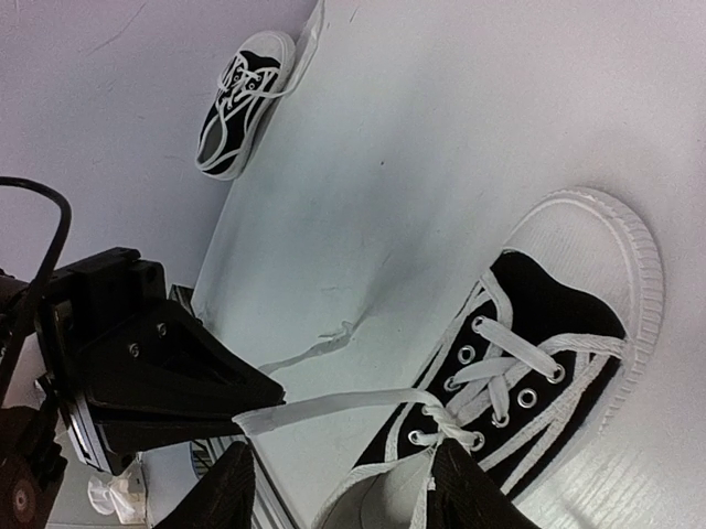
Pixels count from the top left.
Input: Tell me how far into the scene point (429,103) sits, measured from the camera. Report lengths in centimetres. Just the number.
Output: 29
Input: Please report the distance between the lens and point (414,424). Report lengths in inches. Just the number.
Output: 6
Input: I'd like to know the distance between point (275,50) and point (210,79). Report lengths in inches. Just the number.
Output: 5
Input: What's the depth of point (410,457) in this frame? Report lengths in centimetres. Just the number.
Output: 16
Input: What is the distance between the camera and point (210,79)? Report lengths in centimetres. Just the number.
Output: 53
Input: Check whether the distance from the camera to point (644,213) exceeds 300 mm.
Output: No
